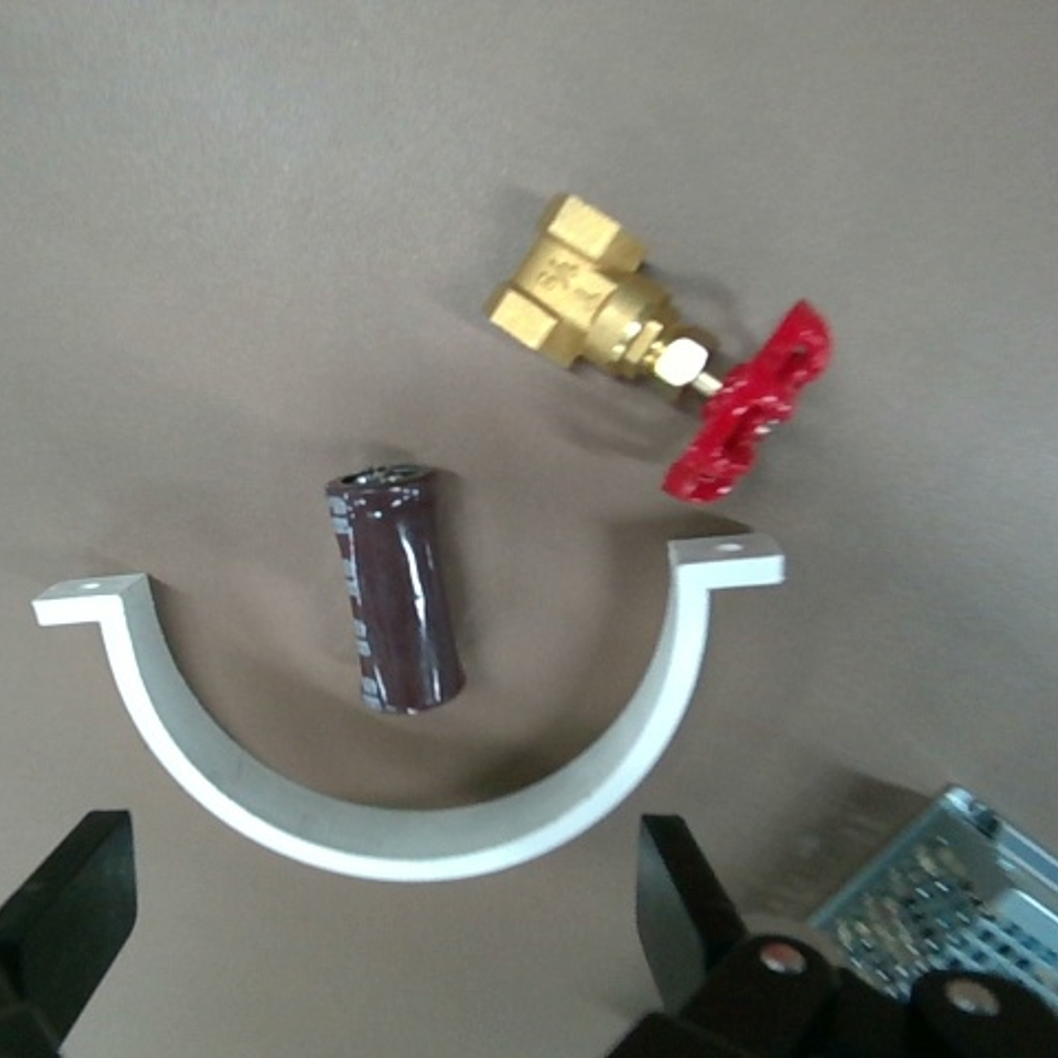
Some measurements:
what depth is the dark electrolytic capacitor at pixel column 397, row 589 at about 21.7 cm
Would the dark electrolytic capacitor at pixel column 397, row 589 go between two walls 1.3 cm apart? nope
